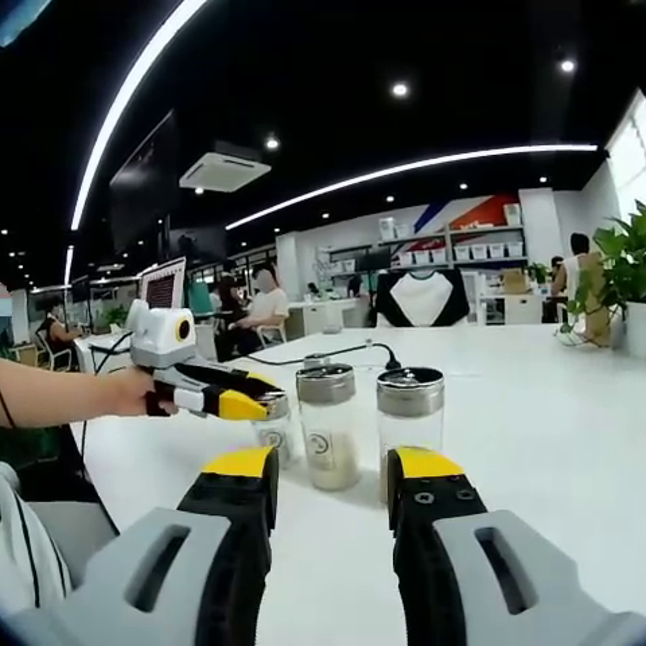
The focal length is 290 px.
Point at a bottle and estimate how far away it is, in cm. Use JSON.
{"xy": [325, 386], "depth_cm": 23.7}
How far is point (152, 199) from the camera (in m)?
0.740
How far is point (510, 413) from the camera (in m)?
0.332
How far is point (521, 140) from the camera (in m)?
2.644
